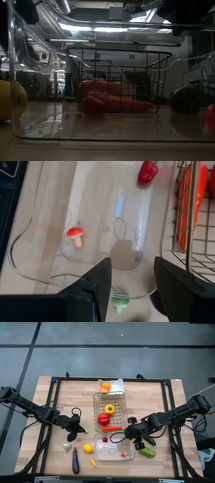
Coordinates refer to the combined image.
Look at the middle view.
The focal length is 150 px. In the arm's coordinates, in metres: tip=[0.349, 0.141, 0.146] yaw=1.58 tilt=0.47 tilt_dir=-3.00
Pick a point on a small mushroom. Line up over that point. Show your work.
Small mushroom: pixel (75, 234)
Going straight down, the gripper lands at: (129, 261)
Error right in the picture ≈ -0.086 m
Error up in the picture ≈ 0.043 m
Picture right, in the arm's axes = (cos(yaw), sin(yaw)) = (cos(1.58), sin(1.58)) = (-0.009, 1.000)
Picture up, in the arm's axes = (-sin(yaw), cos(yaw)) = (-1.000, -0.009)
Move = error right * picture right + error up * picture up = -0.086 * (-0.009, 1.000) + 0.043 * (-1.000, -0.009) = (-0.042, -0.086) m
Target = tip + move = (0.349, 0.141) + (-0.042, -0.086) = (0.307, 0.055) m
Distance to move = sqrt((-0.042)^2 + (-0.086)^2) = 0.096 m
Already lined up (within 0.02 m)? 0.096 >= 0.02, so no
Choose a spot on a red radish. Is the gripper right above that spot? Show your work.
Red radish: pixel (147, 172)
Going straight down, the gripper lands at: (129, 261)
Error right in the picture ≈ 0.029 m
Error up in the picture ≈ 0.146 m
Picture right, in the arm's axes = (cos(yaw), sin(yaw)) = (cos(1.58), sin(1.58)) = (-0.009, 1.000)
Picture up, in the arm's axes = (-sin(yaw), cos(yaw)) = (-1.000, -0.009)
Move = error right * picture right + error up * picture up = 0.029 * (-0.009, 1.000) + 0.146 * (-1.000, -0.009) = (-0.146, 0.028) m
Target = tip + move = (0.349, 0.141) + (-0.146, 0.028) = (0.203, 0.169) m
Distance to move = sqrt((-0.146)^2 + 0.028^2) = 0.149 m
Lined up (within 0.02 m)? 0.149 >= 0.02, so no
